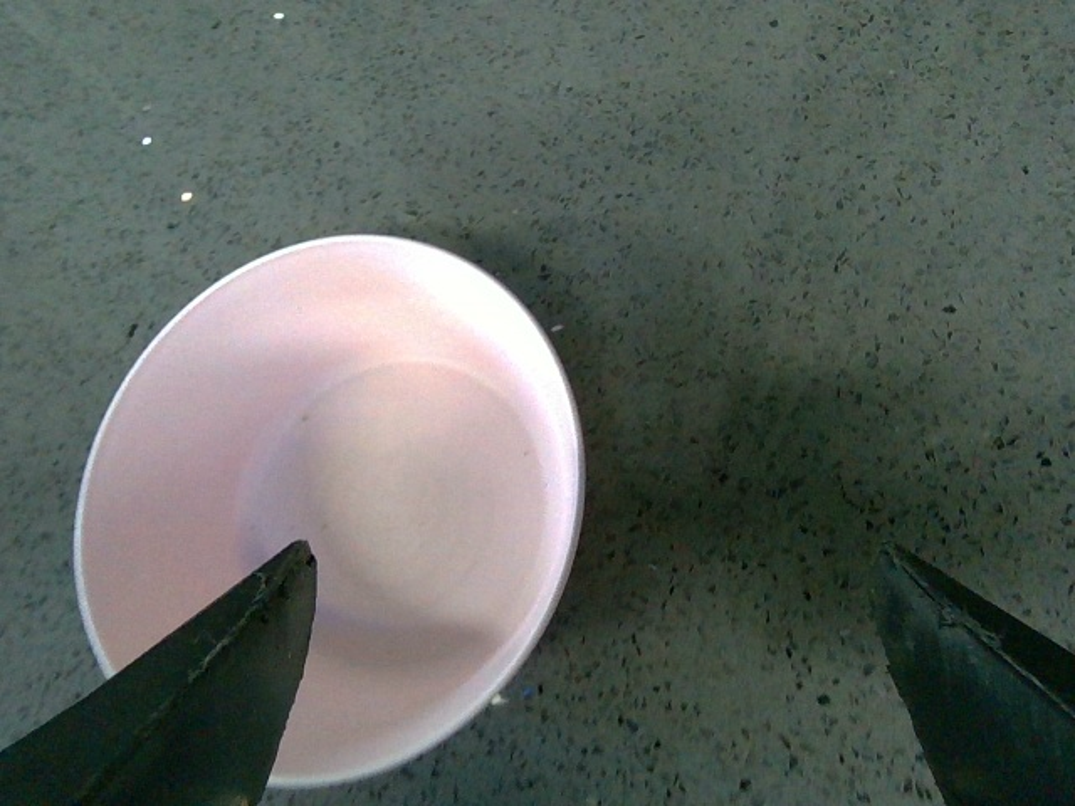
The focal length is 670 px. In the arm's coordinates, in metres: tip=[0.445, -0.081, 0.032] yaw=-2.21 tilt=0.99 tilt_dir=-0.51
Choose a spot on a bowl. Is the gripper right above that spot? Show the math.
Bowl: pixel (360, 398)
Where the gripper would land: (623, 628)
Gap right in the picture ≈ -0.075 m
Gap up in the picture ≈ 0.065 m
Picture right, in the arm's axes = (cos(yaw), sin(yaw)) = (cos(-2.21), sin(-2.21)) = (-0.597, -0.803)
Picture up, in the arm's axes = (-sin(yaw), cos(yaw)) = (0.803, -0.597)
Move = gap right * picture right + gap up * picture up = -0.075 * (-0.597, -0.803) + 0.065 * (0.803, -0.597) = (0.097, 0.021) m
New position = tip + move = (0.445, -0.081) + (0.097, 0.021) = (0.542, -0.060) m
Length of the move = sqrt(0.097^2 + 0.021^2) = 0.099 m
Lined up (within 0.02 m)? 0.099 >= 0.02, so no
